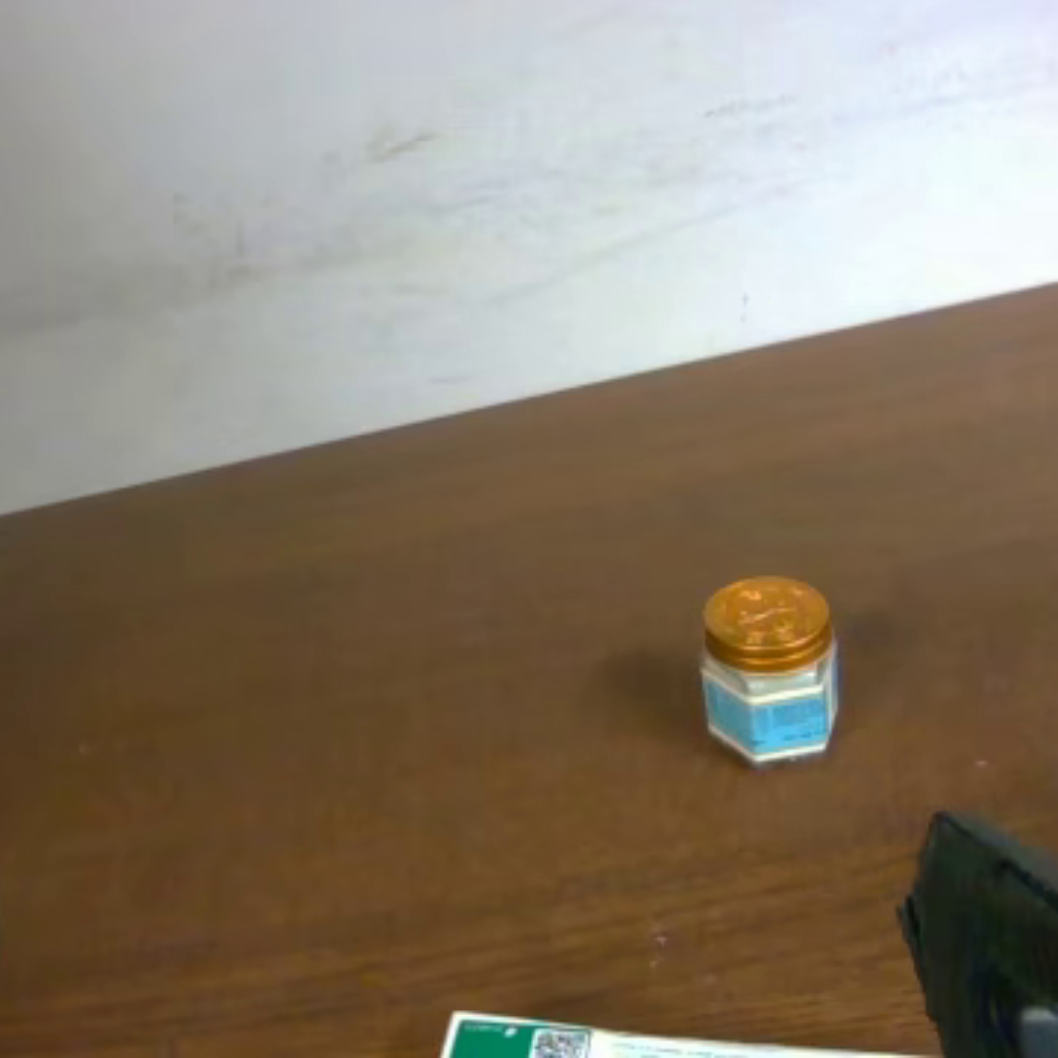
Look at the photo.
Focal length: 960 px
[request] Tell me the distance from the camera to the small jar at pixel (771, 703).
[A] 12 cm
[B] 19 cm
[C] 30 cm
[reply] C
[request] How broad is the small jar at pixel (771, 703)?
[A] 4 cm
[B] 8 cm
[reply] A
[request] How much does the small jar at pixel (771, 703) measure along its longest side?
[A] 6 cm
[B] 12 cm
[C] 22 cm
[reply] A
